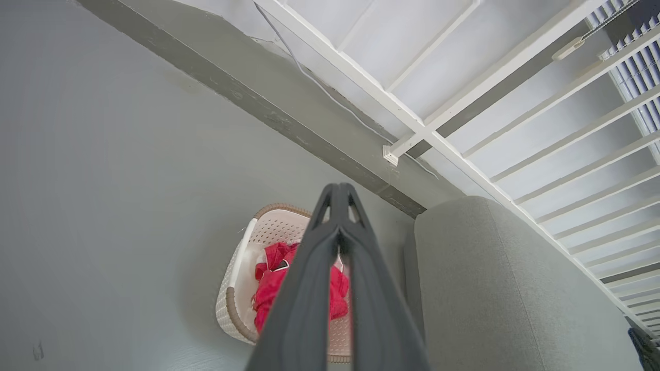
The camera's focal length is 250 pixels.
**Find the distance between the point at (605, 232) and the camera.**
It's roughly 1129 millimeters from the lens.

**Based on this photo, what's the distance between the point at (605, 232) and the point at (113, 115)?**
Roughly 1894 millimeters in a straight line.

**Find the real distance, not the image one, between the point at (264, 293) and the point at (332, 27).**
Around 756 millimeters.

